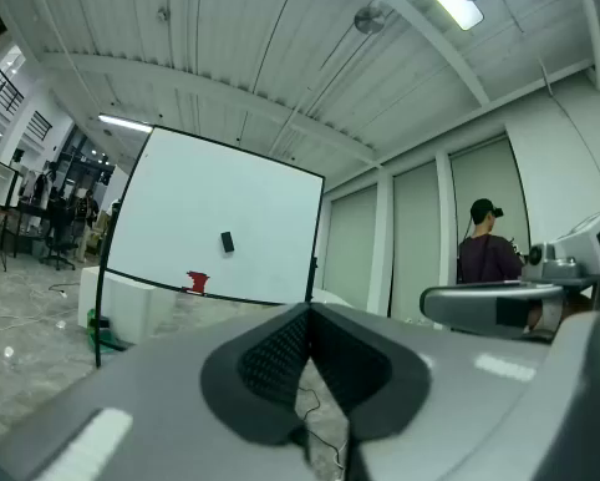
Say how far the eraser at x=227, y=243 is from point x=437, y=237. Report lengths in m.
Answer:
I get 2.04m.
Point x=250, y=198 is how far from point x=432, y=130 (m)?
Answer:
Around 2.13m, point to point.
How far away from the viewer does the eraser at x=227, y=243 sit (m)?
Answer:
It's 0.97m away.
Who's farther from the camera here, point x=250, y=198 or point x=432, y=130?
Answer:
It would be point x=432, y=130.
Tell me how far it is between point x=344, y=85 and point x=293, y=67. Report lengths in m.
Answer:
0.54m
